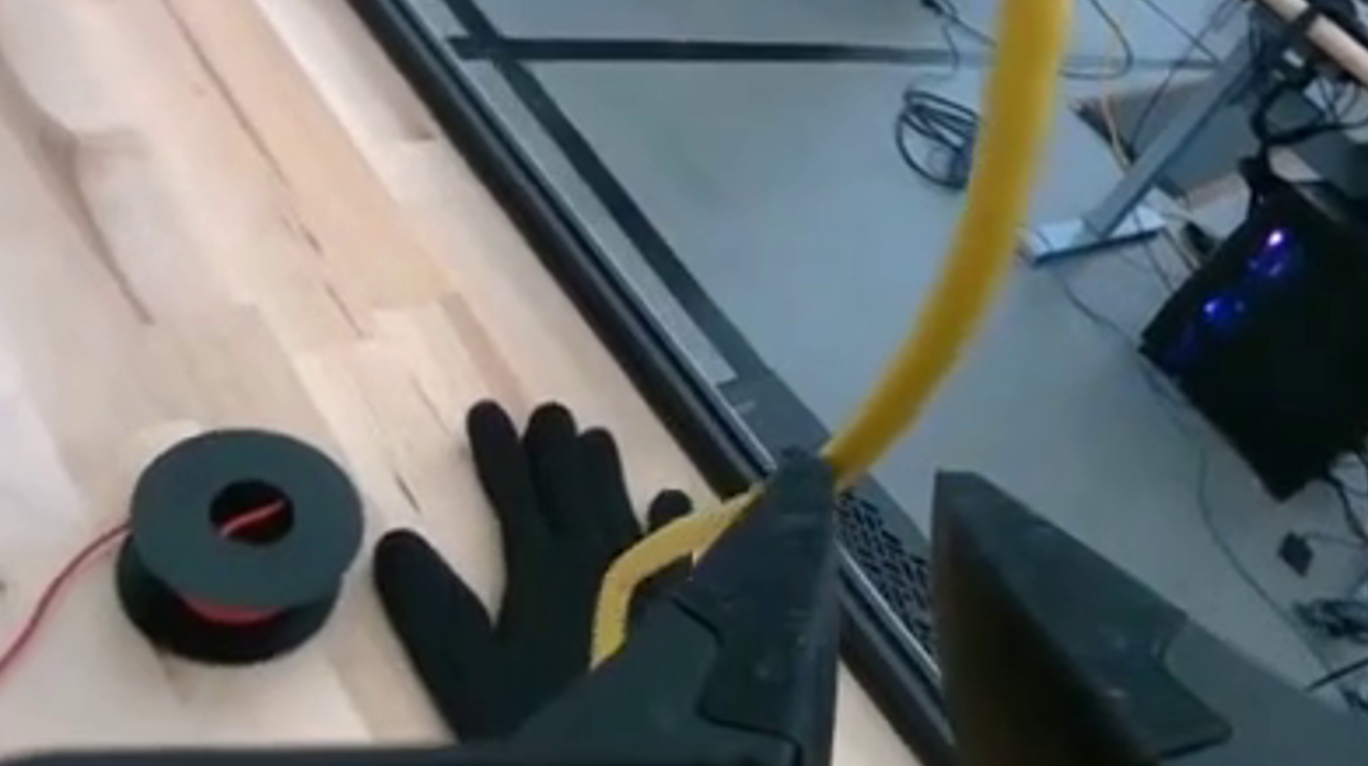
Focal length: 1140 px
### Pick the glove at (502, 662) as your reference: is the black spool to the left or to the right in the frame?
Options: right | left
left

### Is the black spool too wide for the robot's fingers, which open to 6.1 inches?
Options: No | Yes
No

